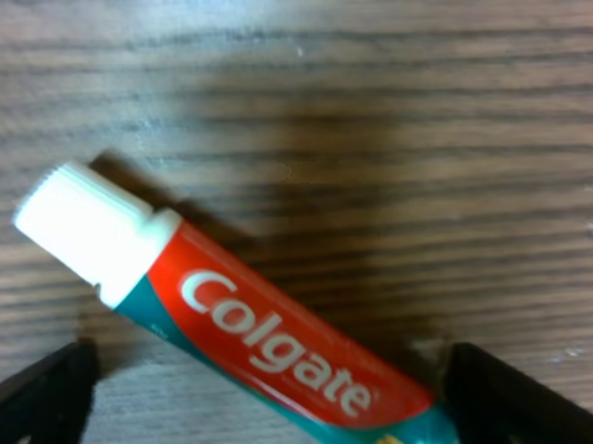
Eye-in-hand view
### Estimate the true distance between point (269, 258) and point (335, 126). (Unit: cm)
Straight line: 3.2 cm.

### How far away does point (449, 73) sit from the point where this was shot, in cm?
8.3 cm, roughly.

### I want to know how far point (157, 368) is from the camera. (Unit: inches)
Looks like 3.8 in.

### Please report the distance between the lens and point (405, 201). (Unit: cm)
Around 9.0 cm.

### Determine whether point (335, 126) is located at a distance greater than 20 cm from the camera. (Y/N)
N

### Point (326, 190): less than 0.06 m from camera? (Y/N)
N

